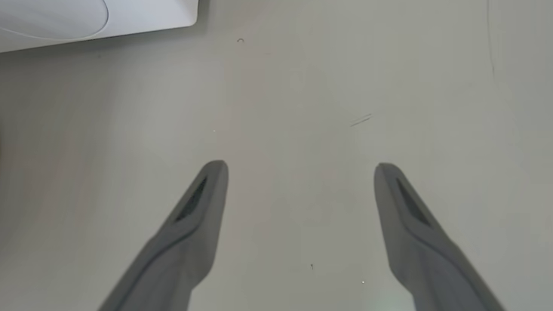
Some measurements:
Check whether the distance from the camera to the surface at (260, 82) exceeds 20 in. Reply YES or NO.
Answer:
NO
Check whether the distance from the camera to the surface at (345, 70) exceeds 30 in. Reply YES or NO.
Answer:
NO
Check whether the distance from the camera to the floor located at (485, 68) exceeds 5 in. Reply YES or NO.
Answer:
YES
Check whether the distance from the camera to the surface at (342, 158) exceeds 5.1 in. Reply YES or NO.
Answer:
YES
